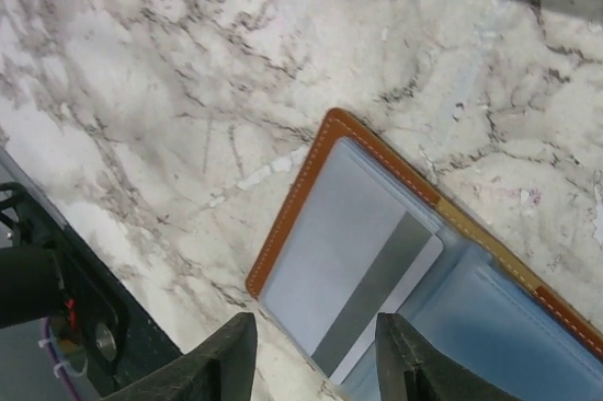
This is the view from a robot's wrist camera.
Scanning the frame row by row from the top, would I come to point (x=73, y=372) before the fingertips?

No.

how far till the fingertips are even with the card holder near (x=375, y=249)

Along the gripper's pointing direction, the card holder near (x=375, y=249) lies ahead of the fingertips by 3.6 cm.

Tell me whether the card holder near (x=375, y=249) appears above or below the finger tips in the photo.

In the photo, the card holder near (x=375, y=249) is above the finger tips.

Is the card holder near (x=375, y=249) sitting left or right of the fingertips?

The card holder near (x=375, y=249) lies to the gripper's right.

